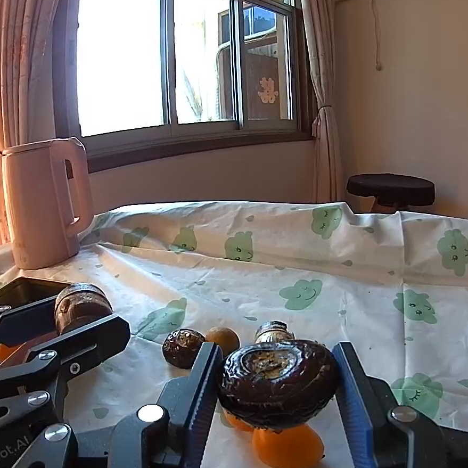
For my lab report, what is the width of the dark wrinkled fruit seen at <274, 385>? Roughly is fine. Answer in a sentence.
The estimated width of the dark wrinkled fruit seen at <274, 385> is 4 cm.
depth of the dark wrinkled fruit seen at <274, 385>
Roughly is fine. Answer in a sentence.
Relative to the camera, the dark wrinkled fruit seen at <274, 385> sits at a depth of 9 cm.
